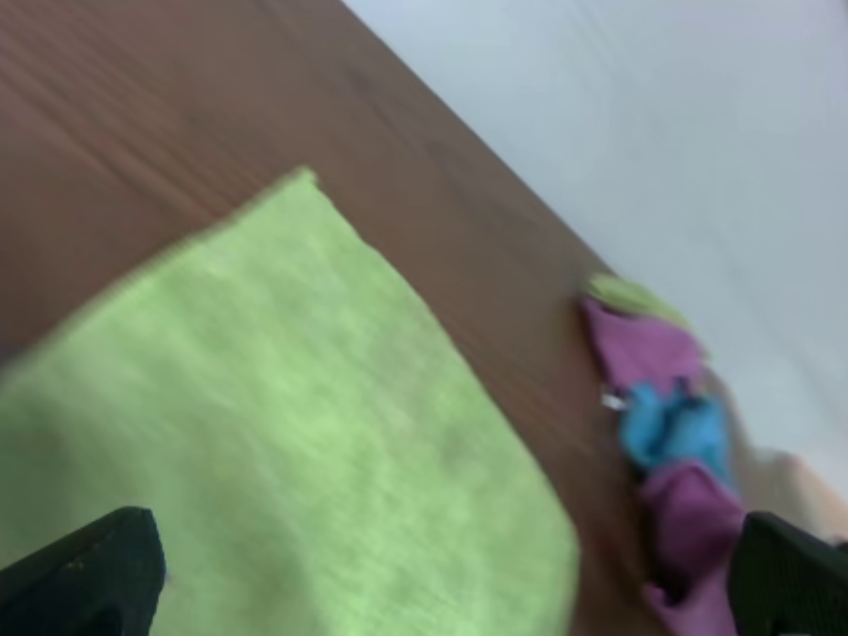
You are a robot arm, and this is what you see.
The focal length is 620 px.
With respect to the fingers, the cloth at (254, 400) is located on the left.
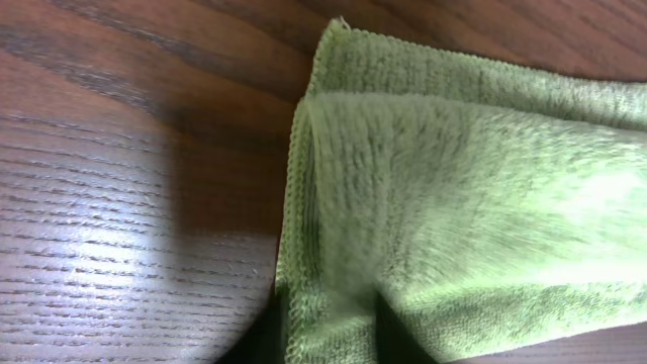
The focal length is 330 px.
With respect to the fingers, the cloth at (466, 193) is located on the right.
